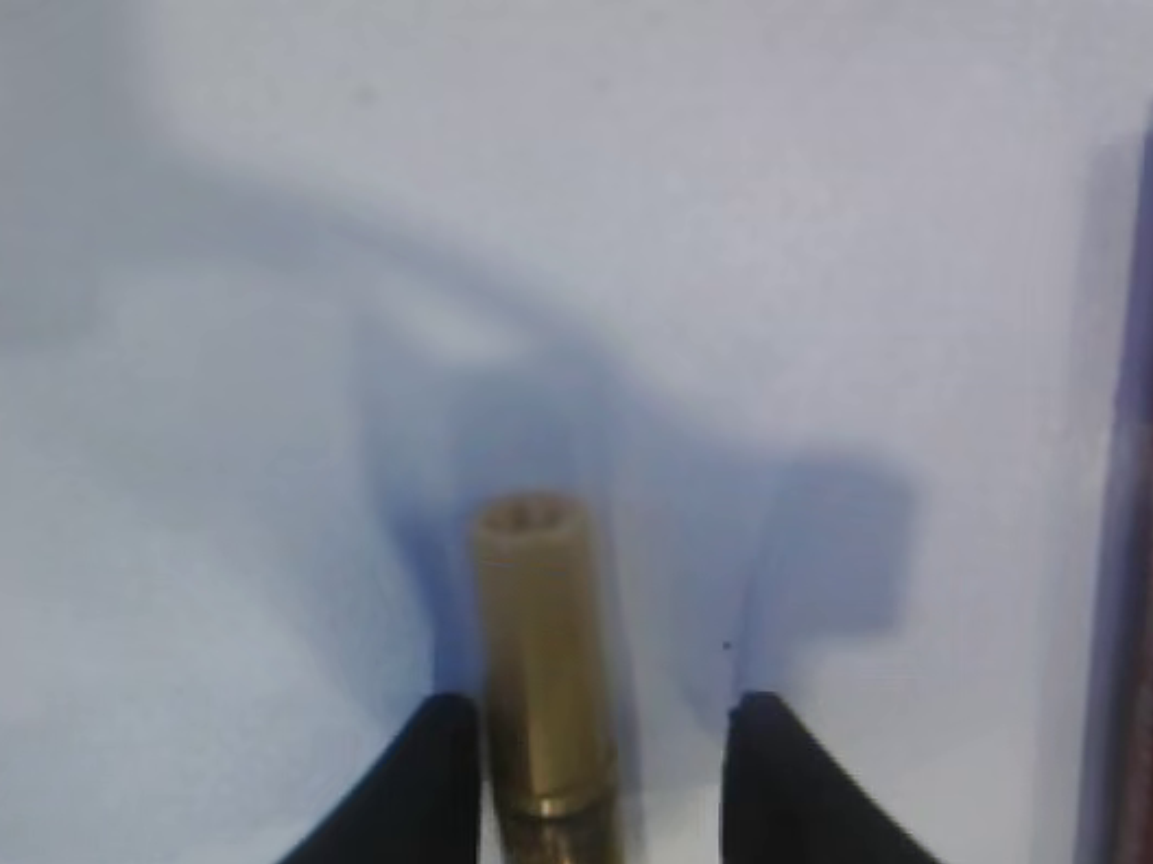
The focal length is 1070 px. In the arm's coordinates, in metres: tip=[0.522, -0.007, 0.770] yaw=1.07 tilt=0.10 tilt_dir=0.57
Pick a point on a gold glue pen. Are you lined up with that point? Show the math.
Gold glue pen: at (544, 742)
Going straight down, the gripper lands at: (604, 771)
Error right in the picture ≈ -0.007 m
Error up in the picture ≈ 0.007 m
Picture right, in the arm's axes = (cos(yaw), sin(yaw)) = (cos(1.07), sin(1.07)) = (0.480, 0.877)
Picture up, in the arm's axes = (-sin(yaw), cos(yaw)) = (-0.877, 0.480)
Move = error right × picture right + error up × picture up = -0.007 × (0.480, 0.877) + 0.007 × (-0.877, 0.480) = (-0.009, -0.003) m
Goal = tip + move = (0.522, -0.007) + (-0.009, -0.003) = (0.513, -0.010) m
Distance to move = √((-0.009)² + (-0.003)²) = 0.009 m
Lined up (within 0.02 m)? 0.009 < 0.02, so yes
